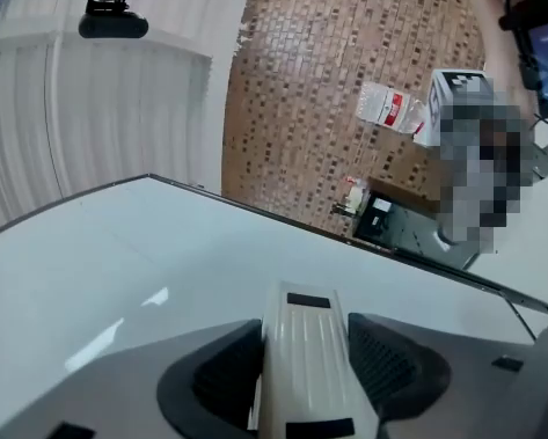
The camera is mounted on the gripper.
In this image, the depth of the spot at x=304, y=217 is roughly 189.7 centimeters.
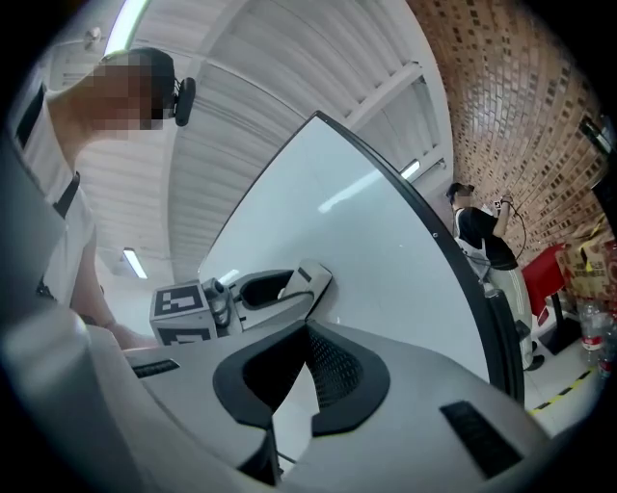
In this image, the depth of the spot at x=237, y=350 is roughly 7.0 centimeters.
